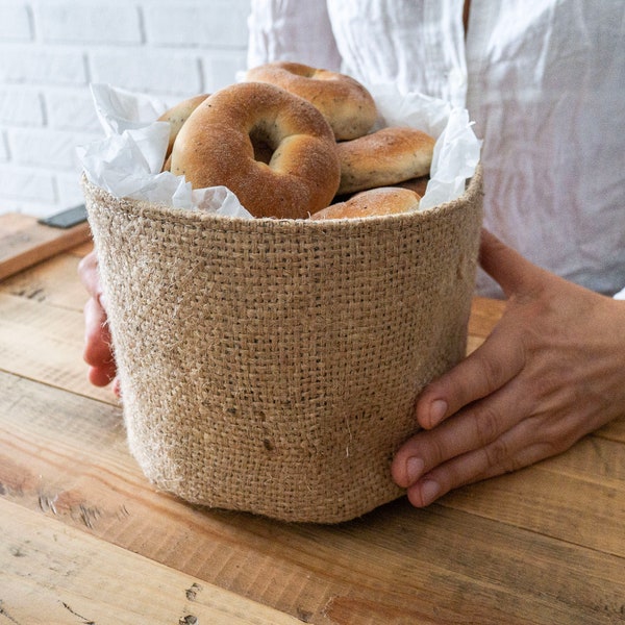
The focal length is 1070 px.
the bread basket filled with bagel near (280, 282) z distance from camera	20 inches
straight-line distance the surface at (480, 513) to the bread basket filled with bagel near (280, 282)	7 inches
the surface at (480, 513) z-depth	23 inches
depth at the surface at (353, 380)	21 inches
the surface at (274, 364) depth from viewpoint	21 inches
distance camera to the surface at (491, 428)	24 inches
